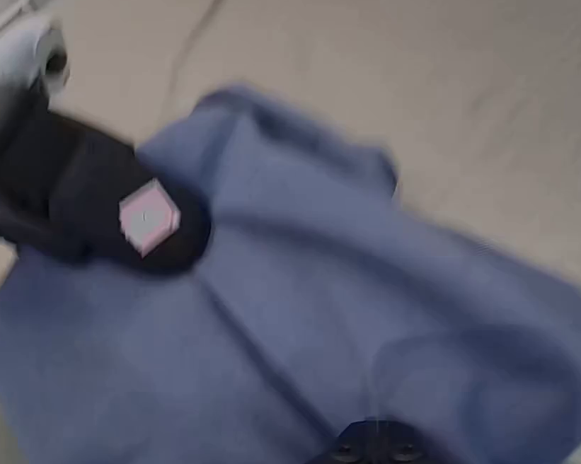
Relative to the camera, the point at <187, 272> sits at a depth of 182 mm.
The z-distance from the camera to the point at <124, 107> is 302 mm.
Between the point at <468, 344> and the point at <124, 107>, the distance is 298 mm.
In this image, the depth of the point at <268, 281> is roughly 167 mm.
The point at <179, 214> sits 171 mm from the camera.
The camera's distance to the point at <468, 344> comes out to 130 mm.
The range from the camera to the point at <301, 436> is 137 mm.
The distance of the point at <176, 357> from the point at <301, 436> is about 64 mm.
